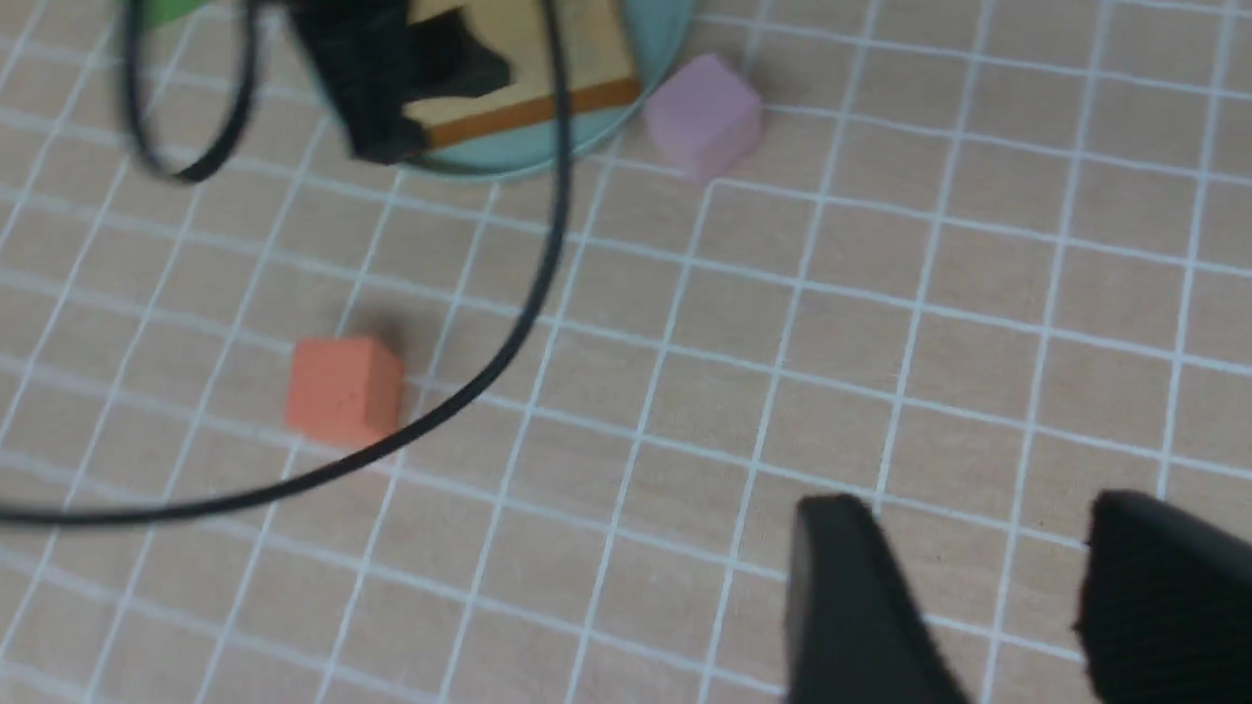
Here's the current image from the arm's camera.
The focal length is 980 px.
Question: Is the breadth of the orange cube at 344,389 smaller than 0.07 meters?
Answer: yes

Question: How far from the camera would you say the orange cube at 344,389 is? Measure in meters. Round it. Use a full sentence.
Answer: Relative to the camera, the orange cube at 344,389 sits at a depth of 0.40 meters.

